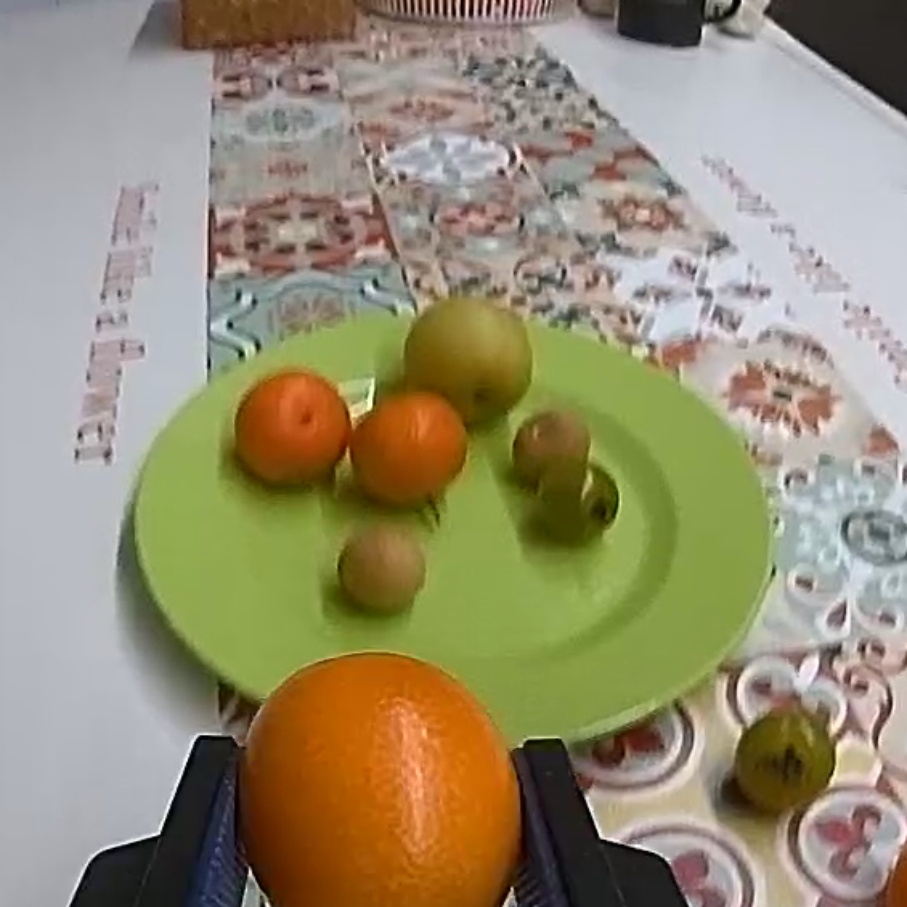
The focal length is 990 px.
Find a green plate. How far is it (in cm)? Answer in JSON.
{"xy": [570, 639], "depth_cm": 30.7}
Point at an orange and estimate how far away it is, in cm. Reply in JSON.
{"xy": [374, 776], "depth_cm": 10.2}
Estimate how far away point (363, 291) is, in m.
0.477
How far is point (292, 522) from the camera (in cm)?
34.7
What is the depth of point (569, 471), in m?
0.332
